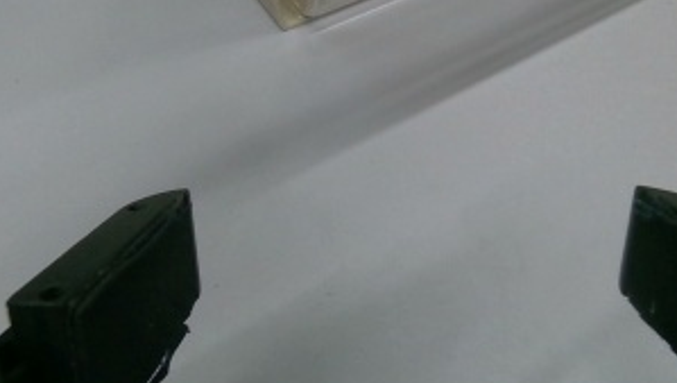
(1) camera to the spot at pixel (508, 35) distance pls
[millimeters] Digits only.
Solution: 192
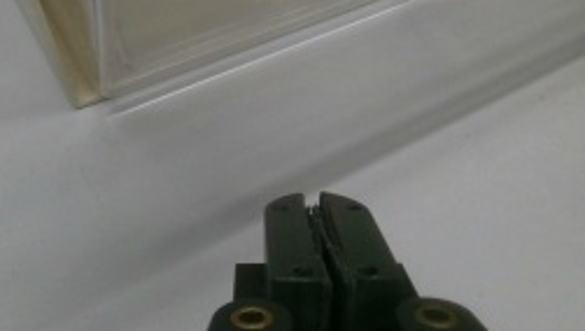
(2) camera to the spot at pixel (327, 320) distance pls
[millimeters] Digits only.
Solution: 77
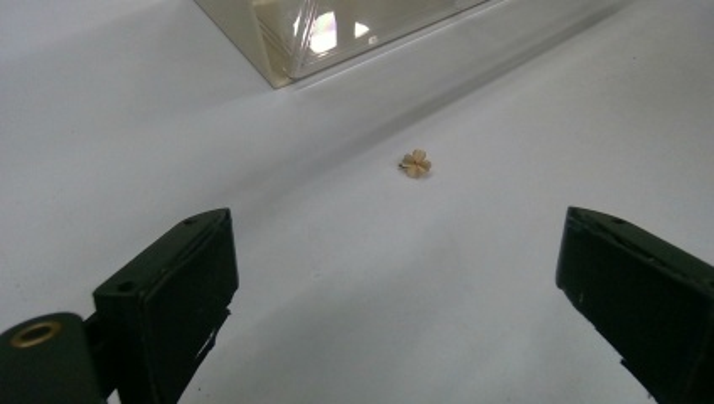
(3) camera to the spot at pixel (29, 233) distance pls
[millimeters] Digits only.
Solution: 148
